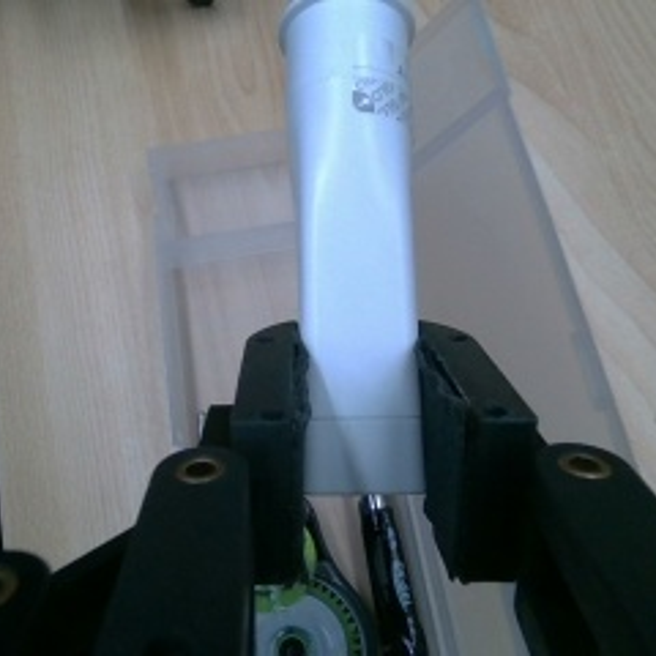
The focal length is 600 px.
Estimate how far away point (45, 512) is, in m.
0.207
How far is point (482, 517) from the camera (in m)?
0.077
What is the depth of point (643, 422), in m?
0.213
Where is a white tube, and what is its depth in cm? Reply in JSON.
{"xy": [353, 206], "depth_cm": 10.2}
